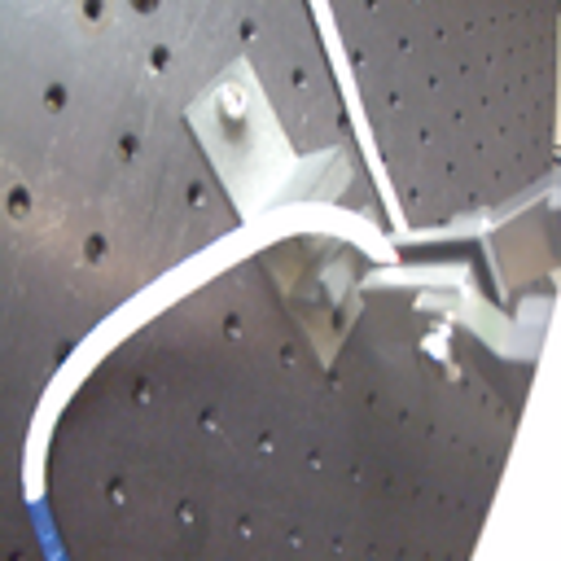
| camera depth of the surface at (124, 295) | 0.128 metres. |
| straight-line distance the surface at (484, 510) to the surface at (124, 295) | 0.236 metres. |
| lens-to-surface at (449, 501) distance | 0.230 metres. |
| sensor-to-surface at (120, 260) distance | 0.127 metres. |
